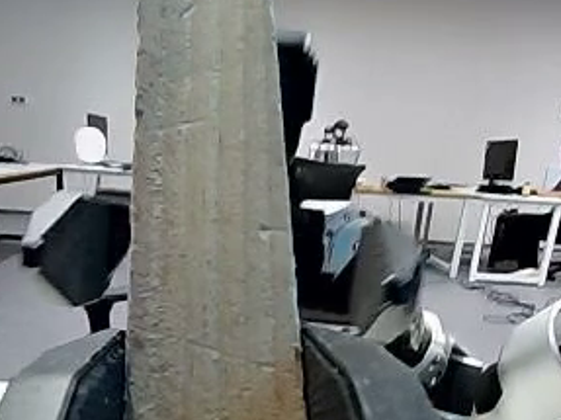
1. I'd like the distance from the camera to the surface at (182, 225).
around 4.0 inches
2. What is the distance between the camera and the surface at (286, 419)?
around 3.4 inches
3. Roughly how far is the surface at (440, 342) from the surface at (149, 247) in the actual scene?
around 11.8 inches
4. Where along the depth axis is the surface at (421, 348), counting from the camera?
around 13.9 inches
5. For my depth test, please say which of the surface at (440, 342) and the surface at (257, 163) is the farther object.
the surface at (440, 342)
6. What's the distance from my viewpoint to the surface at (235, 256)?
around 3.9 inches
7. Tell me the distance between the camera and the surface at (149, 247).
around 3.9 inches
